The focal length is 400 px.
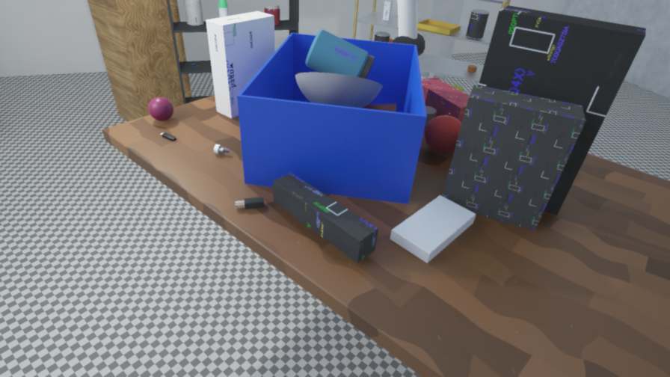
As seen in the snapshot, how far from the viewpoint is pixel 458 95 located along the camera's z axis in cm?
96.5

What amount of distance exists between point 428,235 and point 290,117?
11.30 inches

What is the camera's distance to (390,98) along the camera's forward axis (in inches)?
40.01

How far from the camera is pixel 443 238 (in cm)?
61.2

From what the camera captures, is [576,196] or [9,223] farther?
[9,223]

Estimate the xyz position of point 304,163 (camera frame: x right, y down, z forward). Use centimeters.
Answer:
(-5.2, -4.3, 69.1)

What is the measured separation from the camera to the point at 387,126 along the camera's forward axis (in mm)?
632

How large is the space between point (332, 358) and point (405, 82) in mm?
826

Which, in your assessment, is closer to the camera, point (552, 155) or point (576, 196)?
point (552, 155)

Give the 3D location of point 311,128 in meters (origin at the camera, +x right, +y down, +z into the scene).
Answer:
(-0.038, -0.098, 0.650)

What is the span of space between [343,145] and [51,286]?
49.91 inches

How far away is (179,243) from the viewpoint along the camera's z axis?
1.561 metres

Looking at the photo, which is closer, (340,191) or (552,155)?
(552,155)

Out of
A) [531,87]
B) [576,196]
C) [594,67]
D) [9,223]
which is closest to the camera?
[594,67]

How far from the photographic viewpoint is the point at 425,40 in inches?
91.65

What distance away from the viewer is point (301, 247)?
1.985ft

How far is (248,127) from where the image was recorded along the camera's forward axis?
26.16 inches

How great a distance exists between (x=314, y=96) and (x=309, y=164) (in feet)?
0.487

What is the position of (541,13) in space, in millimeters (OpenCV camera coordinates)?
(317, -270, 613)

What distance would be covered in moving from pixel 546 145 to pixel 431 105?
1.420ft

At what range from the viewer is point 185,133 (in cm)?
87.3

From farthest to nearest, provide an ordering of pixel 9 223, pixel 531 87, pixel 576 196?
pixel 9 223 → pixel 576 196 → pixel 531 87

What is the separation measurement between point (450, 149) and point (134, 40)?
1.811 m
